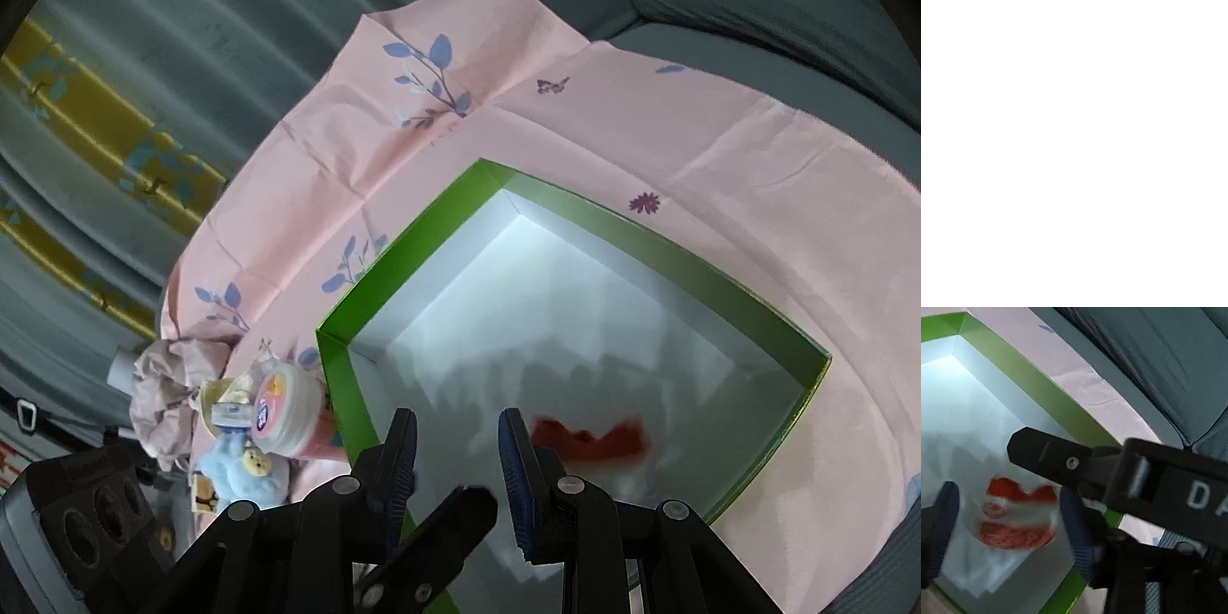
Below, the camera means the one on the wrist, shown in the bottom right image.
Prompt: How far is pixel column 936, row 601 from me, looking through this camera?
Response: 13.7 cm.

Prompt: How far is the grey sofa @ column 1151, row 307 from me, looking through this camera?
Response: 57.4 cm.

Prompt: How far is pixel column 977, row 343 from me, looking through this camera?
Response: 24.4 cm.

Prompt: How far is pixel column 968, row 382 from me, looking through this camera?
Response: 26.3 cm.

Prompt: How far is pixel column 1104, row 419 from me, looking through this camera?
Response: 42.1 cm.

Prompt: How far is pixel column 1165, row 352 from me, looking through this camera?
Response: 58.4 cm.

